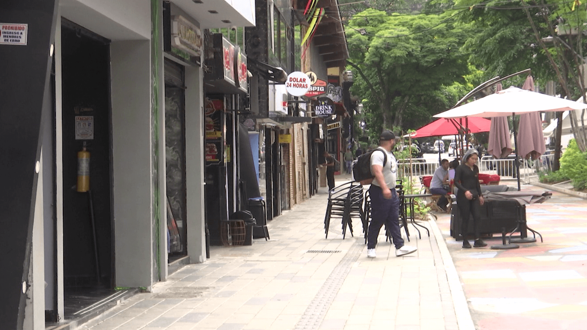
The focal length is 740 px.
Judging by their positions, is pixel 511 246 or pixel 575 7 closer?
pixel 511 246

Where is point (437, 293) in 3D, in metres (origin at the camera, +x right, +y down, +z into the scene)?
(1.52, 1.36, 7.91)

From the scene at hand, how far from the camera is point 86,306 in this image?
7.12m

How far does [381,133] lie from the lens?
11220 millimetres

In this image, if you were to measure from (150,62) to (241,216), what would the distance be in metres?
4.92

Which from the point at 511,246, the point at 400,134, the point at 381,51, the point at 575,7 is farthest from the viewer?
the point at 381,51

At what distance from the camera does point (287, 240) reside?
13.6m

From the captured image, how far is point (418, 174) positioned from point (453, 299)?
25759 millimetres

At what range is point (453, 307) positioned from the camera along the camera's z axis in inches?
280

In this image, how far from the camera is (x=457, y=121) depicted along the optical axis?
19.7 meters

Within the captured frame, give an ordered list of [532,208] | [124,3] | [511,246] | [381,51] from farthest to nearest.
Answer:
[381,51]
[532,208]
[511,246]
[124,3]

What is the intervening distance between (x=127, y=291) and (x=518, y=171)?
28.5ft

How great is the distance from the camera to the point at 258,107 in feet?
50.9

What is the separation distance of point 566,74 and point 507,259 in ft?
53.6

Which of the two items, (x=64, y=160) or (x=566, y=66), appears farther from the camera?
(x=566, y=66)

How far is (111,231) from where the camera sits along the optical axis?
8121 mm

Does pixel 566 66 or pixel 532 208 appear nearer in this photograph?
pixel 532 208

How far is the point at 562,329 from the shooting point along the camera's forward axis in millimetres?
6385

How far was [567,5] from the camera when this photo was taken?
74.7 ft

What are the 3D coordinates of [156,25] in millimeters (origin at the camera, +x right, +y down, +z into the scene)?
(-1592, -1627, 8648)

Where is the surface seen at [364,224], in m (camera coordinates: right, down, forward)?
(1.27, 1.07, 13.36)

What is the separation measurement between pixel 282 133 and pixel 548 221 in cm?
846

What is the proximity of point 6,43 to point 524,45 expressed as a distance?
23.4 metres
